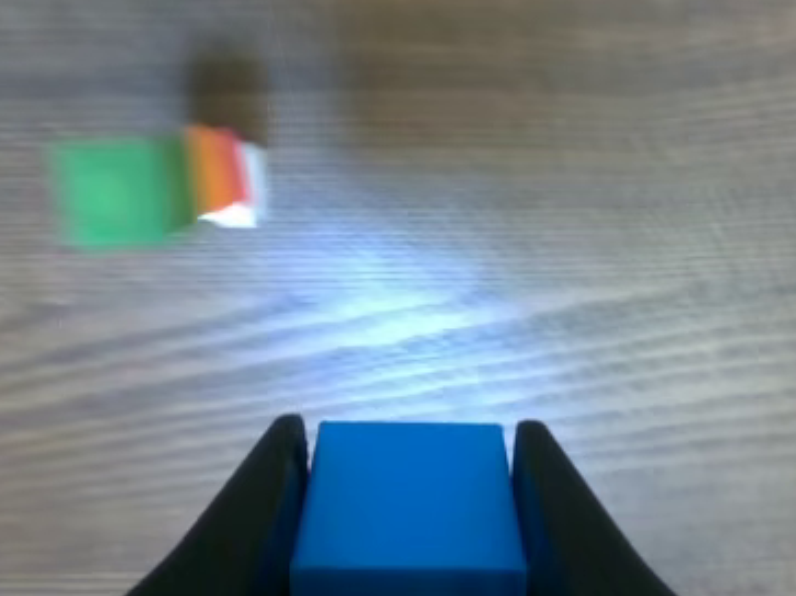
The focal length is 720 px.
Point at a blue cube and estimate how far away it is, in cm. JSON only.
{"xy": [435, 472], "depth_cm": 8.4}
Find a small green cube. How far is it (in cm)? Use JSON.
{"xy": [132, 211], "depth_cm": 18.2}
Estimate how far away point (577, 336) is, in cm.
28.4
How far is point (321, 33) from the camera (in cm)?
26.6
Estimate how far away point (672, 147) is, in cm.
26.9
